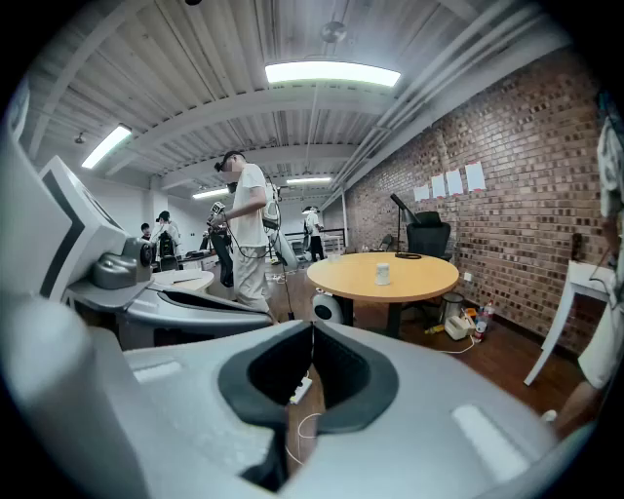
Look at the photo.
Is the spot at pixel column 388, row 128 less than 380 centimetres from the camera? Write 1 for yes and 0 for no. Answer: 1
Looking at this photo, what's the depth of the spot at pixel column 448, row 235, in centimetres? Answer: The camera is 124.8 centimetres from the spot at pixel column 448, row 235.
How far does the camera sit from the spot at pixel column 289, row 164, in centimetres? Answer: Its depth is about 380.5 centimetres.
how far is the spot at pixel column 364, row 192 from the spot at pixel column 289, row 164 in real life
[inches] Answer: About 89.0 inches, straight-line.
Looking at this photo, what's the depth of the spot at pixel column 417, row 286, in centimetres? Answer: It's 56.6 centimetres away.
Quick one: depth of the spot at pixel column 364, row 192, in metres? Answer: Roughly 3.866 metres.
